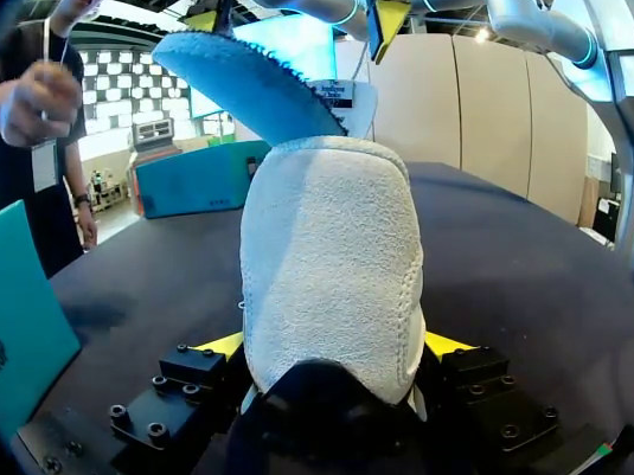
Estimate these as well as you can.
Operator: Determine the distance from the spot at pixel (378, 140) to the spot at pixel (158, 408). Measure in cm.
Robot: Approximately 238.5 cm.
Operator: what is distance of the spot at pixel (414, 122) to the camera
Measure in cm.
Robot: Approximately 195.7 cm.
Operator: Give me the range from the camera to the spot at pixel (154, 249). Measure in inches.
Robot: Approximately 13.7 in.
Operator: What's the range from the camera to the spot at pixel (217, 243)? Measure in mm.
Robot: Approximately 345 mm.
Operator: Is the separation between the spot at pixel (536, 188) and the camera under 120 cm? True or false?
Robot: False.
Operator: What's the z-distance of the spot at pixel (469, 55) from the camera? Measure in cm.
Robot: Approximately 148.0 cm.
